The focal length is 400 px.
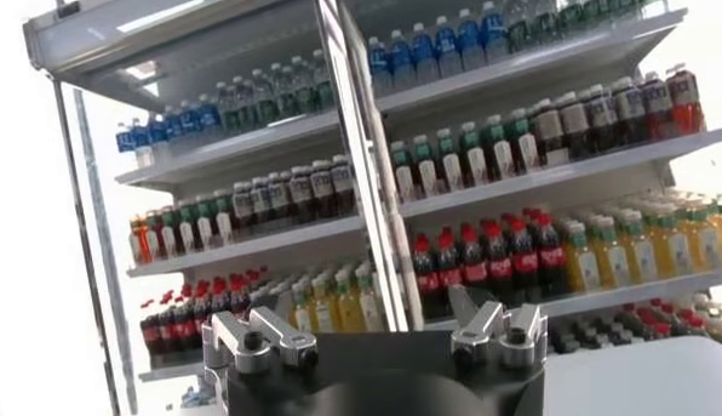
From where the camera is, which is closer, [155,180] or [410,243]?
[410,243]

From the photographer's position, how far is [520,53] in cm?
118.7

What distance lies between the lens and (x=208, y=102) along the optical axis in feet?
4.641

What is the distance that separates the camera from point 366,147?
1.137 m

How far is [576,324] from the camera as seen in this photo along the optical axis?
1.258 m

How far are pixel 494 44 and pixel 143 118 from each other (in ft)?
4.236

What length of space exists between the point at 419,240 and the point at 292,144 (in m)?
0.580

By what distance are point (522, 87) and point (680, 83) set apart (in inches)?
17.58

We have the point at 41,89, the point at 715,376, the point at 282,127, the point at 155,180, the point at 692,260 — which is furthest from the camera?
the point at 41,89

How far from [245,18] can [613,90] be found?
1.106m

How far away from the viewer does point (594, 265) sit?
107.9 centimetres

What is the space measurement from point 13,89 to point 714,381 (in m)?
3.075

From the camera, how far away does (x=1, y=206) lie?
2.265m

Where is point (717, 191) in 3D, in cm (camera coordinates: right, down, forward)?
(97.6, -4.6, 108.8)

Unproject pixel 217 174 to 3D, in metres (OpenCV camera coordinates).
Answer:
(-0.589, -0.139, 1.650)

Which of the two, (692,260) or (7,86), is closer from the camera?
(692,260)

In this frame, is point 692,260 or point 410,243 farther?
point 410,243

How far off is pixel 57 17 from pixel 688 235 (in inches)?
77.82

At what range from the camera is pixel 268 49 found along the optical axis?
151.3 cm

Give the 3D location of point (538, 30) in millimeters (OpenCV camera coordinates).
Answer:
(529, -526, 1191)

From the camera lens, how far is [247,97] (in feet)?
4.520

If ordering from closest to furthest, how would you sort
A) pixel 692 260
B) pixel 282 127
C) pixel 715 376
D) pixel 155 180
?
1. pixel 715 376
2. pixel 692 260
3. pixel 282 127
4. pixel 155 180

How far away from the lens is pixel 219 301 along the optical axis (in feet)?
4.333
